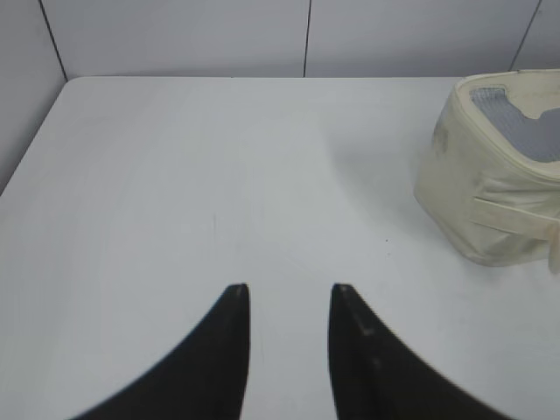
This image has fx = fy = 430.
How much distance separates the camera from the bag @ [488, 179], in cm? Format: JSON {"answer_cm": 35.6}
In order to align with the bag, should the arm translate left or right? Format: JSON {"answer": "right"}
